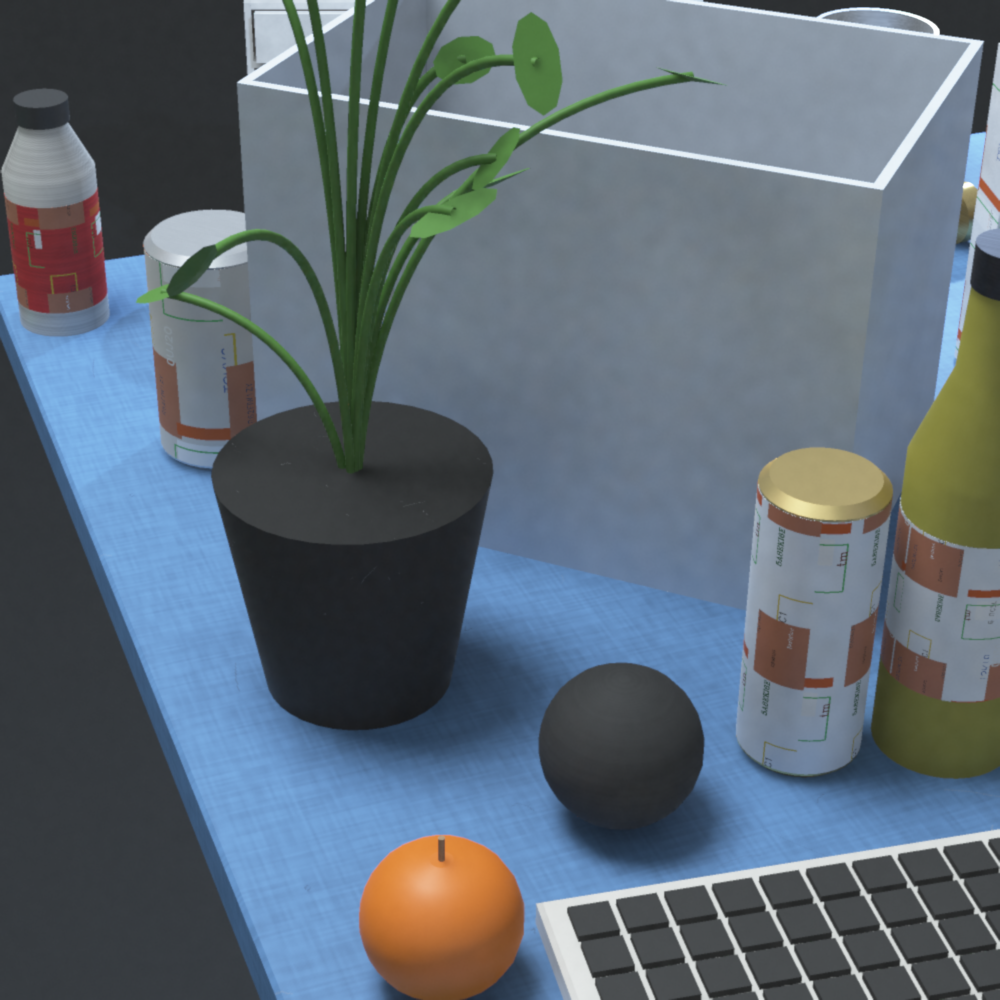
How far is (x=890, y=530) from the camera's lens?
1.026m

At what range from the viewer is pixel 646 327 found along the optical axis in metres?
0.912

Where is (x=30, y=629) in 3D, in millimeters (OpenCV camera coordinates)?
(-570, 157, 2487)

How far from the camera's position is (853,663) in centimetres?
83.1

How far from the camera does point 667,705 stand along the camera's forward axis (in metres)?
0.802

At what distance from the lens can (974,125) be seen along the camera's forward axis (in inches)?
155.19

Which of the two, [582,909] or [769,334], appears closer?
[582,909]

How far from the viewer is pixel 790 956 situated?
74.7cm

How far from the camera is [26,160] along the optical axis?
114.8cm

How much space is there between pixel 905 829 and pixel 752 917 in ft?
0.332

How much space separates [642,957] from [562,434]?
0.290m

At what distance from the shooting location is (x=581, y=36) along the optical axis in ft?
3.512

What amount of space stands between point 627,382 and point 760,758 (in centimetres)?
18.4

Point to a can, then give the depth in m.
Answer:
(200, 339), 1.024 m

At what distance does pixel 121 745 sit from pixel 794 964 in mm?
1646

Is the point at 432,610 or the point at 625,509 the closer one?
the point at 432,610

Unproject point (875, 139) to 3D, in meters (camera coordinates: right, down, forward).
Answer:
(0.189, -0.182, 1.034)
